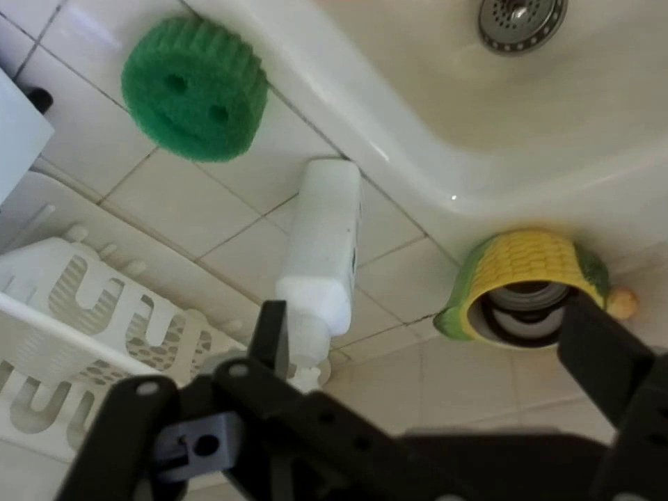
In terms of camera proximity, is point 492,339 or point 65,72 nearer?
point 65,72

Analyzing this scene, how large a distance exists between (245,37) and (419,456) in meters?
0.327

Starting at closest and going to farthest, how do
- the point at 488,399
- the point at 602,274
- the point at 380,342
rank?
1. the point at 602,274
2. the point at 488,399
3. the point at 380,342

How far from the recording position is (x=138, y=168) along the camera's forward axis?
452mm

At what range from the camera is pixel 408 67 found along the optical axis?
491 mm

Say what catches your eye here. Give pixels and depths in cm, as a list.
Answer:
- white-tiled bench (189,202): 47.6 cm

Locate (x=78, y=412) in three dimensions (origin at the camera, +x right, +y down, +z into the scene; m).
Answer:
(-0.362, 0.230, 0.719)

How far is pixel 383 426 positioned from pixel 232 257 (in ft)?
0.852

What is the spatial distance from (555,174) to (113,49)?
0.355 m

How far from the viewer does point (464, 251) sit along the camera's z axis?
0.482 m

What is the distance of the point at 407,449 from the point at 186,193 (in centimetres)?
42.1

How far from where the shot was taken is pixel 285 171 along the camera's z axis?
1.421 feet

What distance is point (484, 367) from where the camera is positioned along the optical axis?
52.5 cm

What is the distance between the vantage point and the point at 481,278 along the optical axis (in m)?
0.427

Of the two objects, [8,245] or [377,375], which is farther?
[377,375]

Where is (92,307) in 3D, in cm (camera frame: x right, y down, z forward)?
(-23.2, 5.5, 48.8)

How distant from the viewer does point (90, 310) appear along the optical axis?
486 millimetres

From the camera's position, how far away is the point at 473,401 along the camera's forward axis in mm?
513
